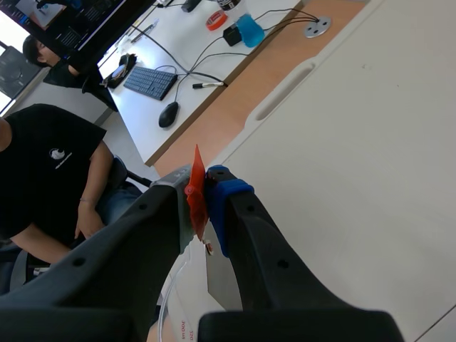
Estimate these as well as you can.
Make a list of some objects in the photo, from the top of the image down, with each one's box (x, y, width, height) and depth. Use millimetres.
- black computer monitor: [0, 0, 155, 72], 1055 mm
- clear bottle with blue liquid: [217, 0, 48, 48], 838 mm
- black power adapter: [223, 24, 19, 22], 892 mm
- black keyboard: [124, 67, 53, 33], 1086 mm
- black computer mouse: [159, 102, 20, 26], 891 mm
- black office chair: [0, 156, 152, 139], 1128 mm

